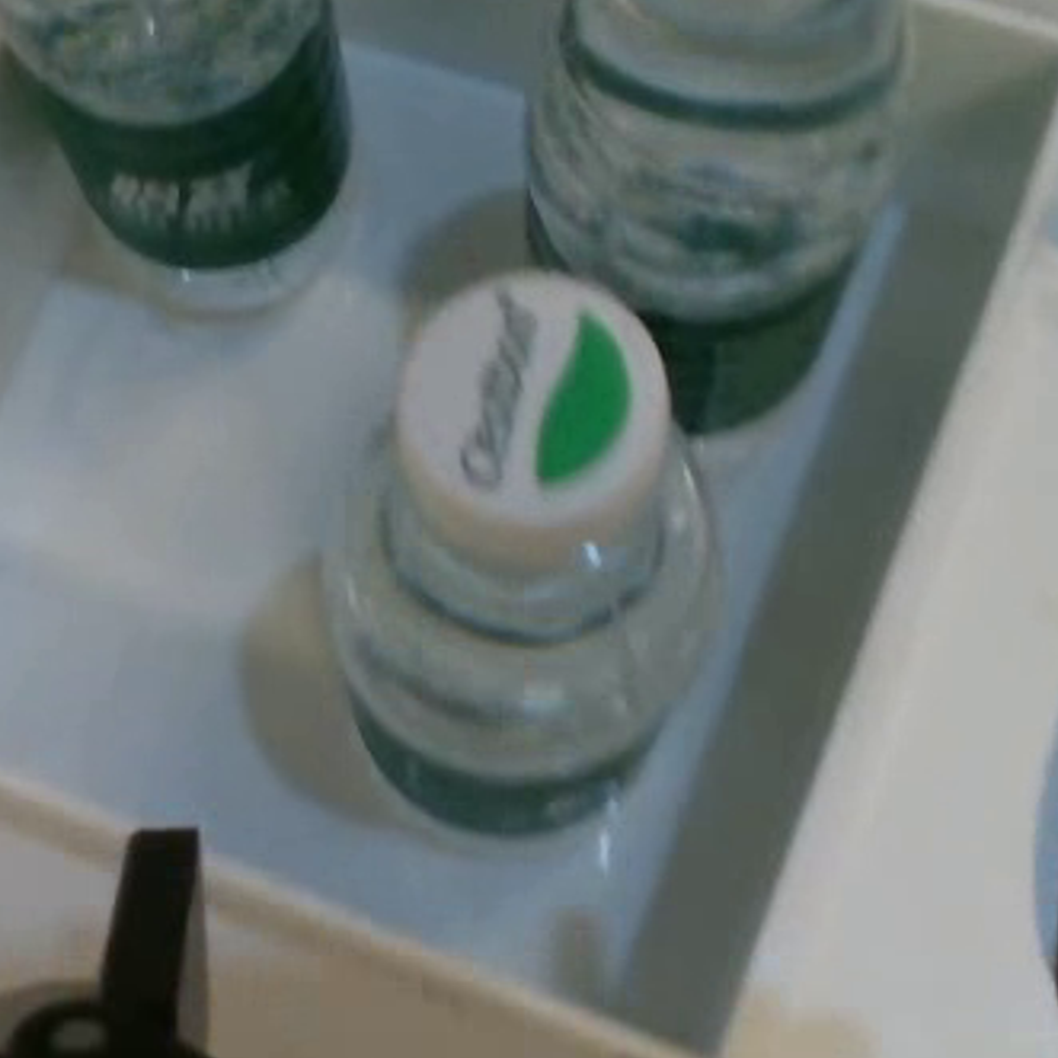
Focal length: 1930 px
distance camera the white cap located at <535, 417>
1: 33 cm 2: 23 cm
Answer: 2
Quick one: is the white cap located at <535, 417> under 6 cm wide?
1: Yes 2: No
Answer: 1
